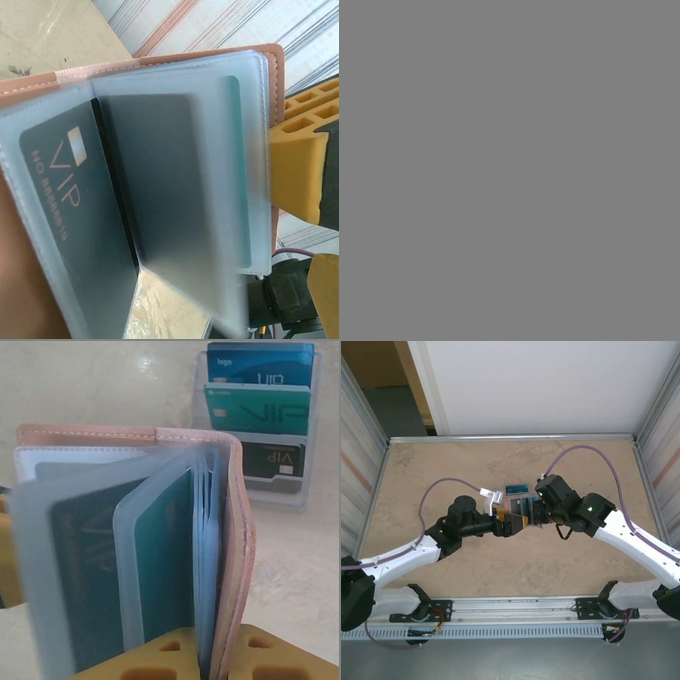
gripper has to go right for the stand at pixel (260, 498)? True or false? True
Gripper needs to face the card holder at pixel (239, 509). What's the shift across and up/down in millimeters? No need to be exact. 5 mm right and 40 mm up
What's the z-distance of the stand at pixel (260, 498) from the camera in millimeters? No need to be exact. 334 mm
